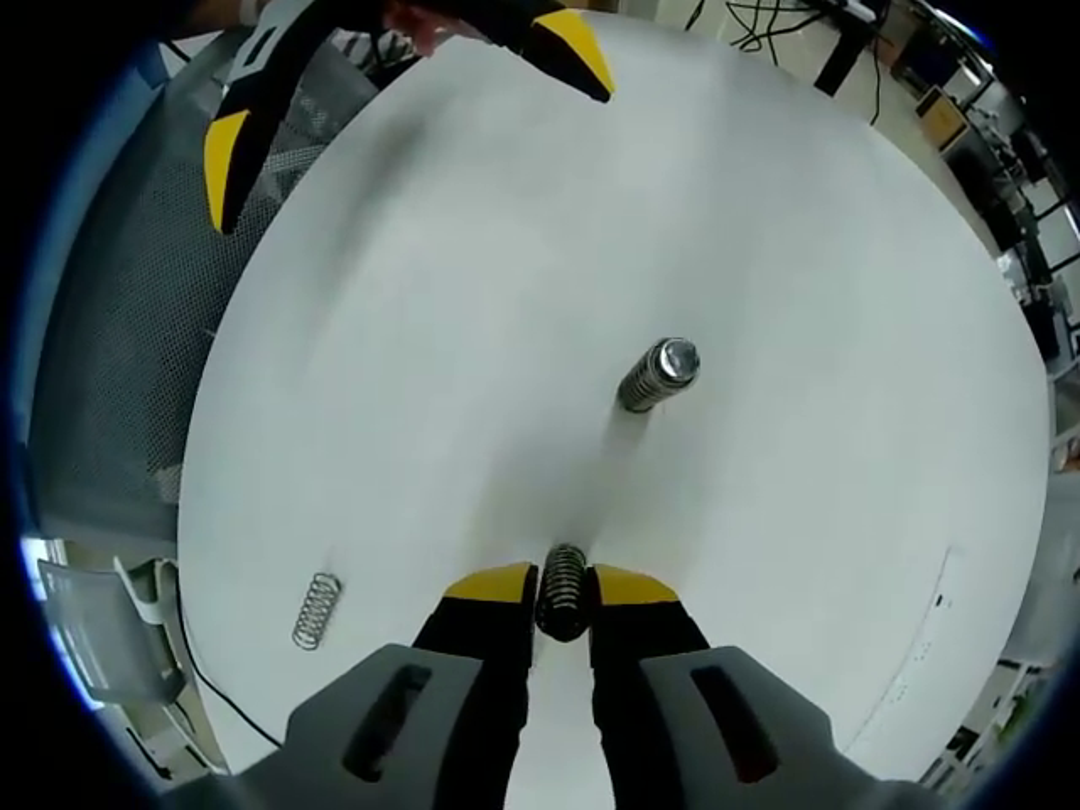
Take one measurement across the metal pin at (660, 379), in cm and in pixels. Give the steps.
Physical size ≈ 1.3 cm
Edge pixels: (644, 355), (670, 394)
Apparent size = √((670 - 644)² + (394 - 355)²) = 47 px
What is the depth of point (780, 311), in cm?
15.1
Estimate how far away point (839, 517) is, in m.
0.137
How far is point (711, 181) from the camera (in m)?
0.161
